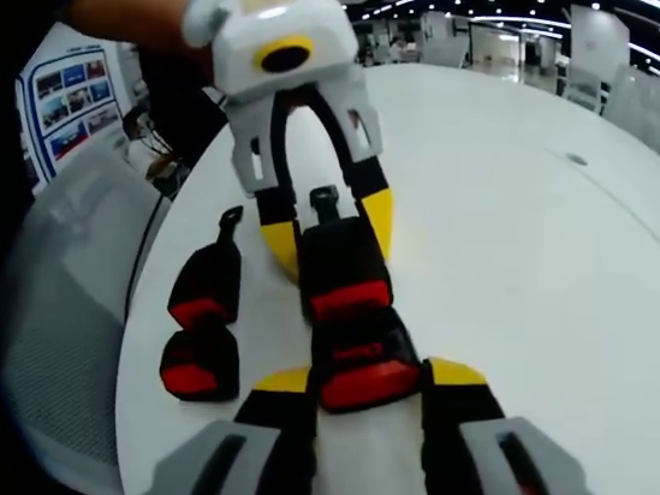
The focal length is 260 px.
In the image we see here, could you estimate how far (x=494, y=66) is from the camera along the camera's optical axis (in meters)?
3.61

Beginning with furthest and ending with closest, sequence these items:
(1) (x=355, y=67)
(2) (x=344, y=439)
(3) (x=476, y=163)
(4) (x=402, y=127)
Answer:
(4) (x=402, y=127) → (3) (x=476, y=163) → (1) (x=355, y=67) → (2) (x=344, y=439)

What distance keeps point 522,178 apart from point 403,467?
0.940ft

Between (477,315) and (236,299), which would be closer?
(477,315)

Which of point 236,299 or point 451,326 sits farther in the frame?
point 236,299

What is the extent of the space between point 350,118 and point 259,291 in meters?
0.14

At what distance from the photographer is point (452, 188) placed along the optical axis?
22.2 cm

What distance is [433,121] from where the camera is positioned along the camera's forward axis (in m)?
0.36

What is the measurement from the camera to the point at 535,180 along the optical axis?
0.21 m

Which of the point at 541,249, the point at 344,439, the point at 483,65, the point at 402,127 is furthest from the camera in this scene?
the point at 483,65

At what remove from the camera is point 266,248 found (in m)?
0.22

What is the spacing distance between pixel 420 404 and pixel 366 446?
0.115 ft

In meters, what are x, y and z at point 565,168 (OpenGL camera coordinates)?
(0.303, 0.108, -0.212)

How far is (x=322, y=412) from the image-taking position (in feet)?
0.37

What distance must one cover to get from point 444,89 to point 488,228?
0.61 metres

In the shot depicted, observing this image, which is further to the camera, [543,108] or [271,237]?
[543,108]

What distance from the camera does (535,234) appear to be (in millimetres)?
157

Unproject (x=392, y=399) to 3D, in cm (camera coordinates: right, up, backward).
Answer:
(2.7, -7.0, -10.0)

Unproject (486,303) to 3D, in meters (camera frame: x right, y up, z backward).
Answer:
(0.096, -0.035, -0.133)

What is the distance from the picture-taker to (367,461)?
89 mm

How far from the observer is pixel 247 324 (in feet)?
0.54

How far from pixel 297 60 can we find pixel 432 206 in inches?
6.61

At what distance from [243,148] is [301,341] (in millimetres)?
123
